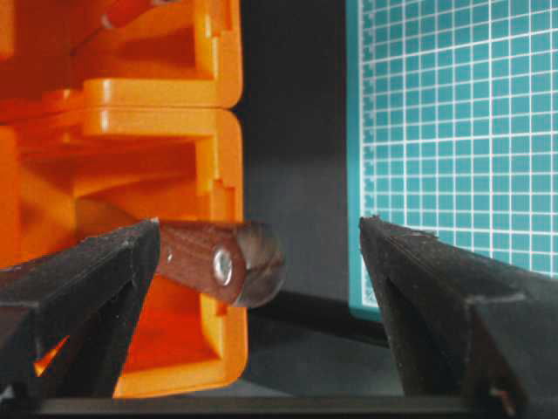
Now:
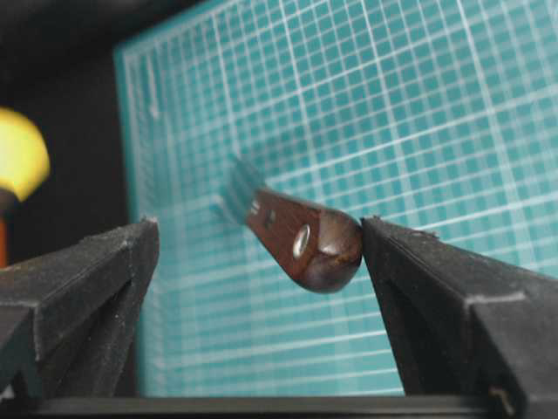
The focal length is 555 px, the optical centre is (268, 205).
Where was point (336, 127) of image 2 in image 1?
out of view
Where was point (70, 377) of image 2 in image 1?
on the gripper
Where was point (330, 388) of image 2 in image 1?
out of view
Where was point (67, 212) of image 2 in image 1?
out of view
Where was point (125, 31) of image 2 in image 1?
out of view
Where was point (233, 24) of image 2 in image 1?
out of view
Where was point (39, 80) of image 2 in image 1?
out of view
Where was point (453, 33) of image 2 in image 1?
out of view
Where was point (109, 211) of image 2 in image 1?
out of view
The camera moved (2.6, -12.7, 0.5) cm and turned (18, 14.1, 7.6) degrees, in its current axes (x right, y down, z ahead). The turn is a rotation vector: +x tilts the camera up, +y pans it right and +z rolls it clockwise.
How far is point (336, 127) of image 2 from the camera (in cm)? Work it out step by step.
In image 1: out of view, so can't triangulate
Depth by eye ~ 33.4 cm
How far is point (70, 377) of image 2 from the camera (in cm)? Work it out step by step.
In image 1: it moves with the camera, so can't triangulate
Depth by eye ~ 11.6 cm
